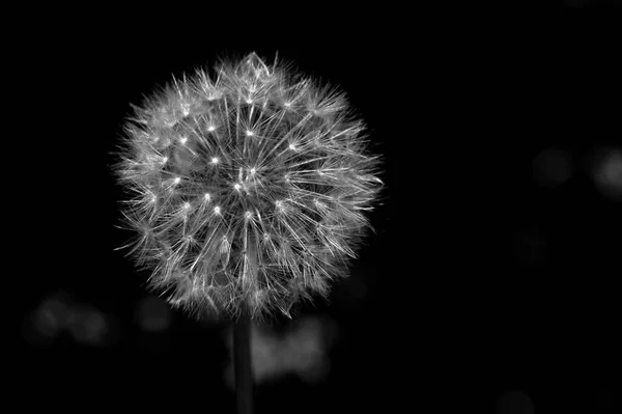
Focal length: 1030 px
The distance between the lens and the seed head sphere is 6.6 inches.
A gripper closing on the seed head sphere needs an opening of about 1.8 inches.
